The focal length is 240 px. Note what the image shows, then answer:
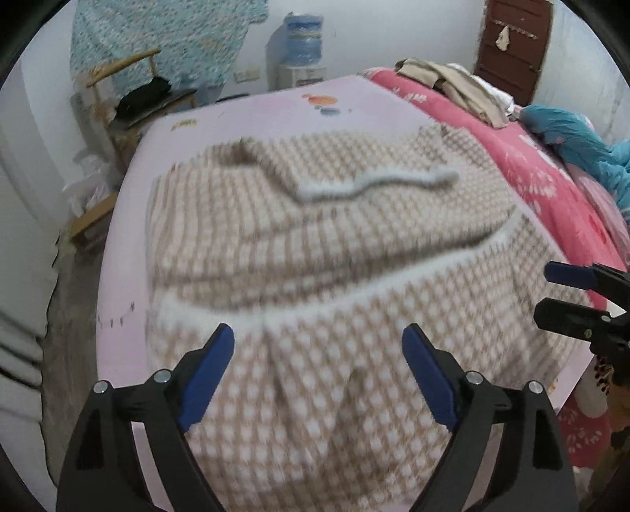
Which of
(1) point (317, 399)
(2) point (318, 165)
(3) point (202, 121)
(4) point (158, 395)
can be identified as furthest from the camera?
(3) point (202, 121)

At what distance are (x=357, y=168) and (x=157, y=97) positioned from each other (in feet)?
3.734

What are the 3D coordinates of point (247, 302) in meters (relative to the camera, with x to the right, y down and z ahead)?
(-0.048, 0.027, 0.167)

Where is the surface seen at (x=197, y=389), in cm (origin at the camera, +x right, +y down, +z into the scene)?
(-4.2, 4.5, 7.2)

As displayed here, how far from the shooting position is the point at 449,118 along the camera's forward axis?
379 millimetres

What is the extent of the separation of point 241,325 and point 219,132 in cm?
34.7

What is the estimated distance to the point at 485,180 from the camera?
239 millimetres

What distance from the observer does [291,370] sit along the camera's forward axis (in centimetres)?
13.3

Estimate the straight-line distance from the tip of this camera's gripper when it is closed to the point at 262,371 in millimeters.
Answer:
47

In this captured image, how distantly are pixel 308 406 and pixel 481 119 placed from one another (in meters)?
0.623

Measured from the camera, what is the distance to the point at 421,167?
23.2 centimetres

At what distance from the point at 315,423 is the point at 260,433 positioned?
1.41 inches

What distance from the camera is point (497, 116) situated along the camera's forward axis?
0.389 m

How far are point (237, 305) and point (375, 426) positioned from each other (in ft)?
0.404

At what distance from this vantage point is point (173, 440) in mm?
43

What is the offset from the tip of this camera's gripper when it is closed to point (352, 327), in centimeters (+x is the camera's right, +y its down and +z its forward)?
(2.4, 0.5, 1.8)

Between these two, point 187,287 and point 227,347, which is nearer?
point 227,347

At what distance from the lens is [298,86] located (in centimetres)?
127.6

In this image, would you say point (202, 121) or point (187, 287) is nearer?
point (187, 287)

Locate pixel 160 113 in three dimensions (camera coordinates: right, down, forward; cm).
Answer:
(-65.0, -63.6, 71.2)

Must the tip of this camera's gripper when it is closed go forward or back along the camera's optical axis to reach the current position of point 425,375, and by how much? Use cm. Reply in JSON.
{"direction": "back", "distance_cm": 4.8}

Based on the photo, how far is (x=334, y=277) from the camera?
0.175 m

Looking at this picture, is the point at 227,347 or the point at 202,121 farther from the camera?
the point at 202,121

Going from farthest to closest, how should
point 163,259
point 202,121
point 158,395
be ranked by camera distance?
point 202,121
point 163,259
point 158,395

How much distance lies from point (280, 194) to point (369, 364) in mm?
161

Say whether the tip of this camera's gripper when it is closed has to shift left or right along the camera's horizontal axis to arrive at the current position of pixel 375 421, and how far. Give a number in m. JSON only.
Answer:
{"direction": "right", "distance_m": 0.036}

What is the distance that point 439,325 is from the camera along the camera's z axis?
5.67 inches
